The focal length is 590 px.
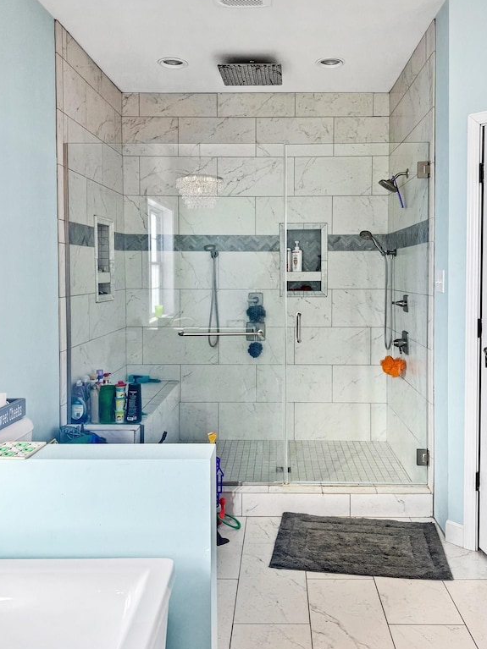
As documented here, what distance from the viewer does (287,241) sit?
3.47m

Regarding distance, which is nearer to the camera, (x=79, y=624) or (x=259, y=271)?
(x=79, y=624)

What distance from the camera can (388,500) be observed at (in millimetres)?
3236

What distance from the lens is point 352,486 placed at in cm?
334

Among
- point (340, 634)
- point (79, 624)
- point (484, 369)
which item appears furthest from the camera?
point (484, 369)

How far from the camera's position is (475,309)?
2785 millimetres

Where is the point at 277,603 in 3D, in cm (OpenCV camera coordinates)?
(14, 115, 241)

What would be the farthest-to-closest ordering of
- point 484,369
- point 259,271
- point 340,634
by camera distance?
point 259,271, point 484,369, point 340,634

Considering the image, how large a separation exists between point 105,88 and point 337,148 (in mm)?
1649

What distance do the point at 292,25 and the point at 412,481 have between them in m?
2.60

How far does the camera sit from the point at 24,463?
1543 millimetres

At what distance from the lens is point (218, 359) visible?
3431 mm

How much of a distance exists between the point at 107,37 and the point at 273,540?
2.88 m

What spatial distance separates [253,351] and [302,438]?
2.11 ft

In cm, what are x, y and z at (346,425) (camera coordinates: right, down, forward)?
(69, 67, 390)

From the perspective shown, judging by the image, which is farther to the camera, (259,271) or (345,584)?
(259,271)

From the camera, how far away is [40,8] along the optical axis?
9.55ft

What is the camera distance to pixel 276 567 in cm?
273

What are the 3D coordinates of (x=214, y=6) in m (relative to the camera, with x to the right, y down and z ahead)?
(-0.14, -1.59, 2.93)

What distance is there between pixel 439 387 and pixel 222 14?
2.21m

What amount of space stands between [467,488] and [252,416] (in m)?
1.25

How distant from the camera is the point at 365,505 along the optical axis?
326 centimetres
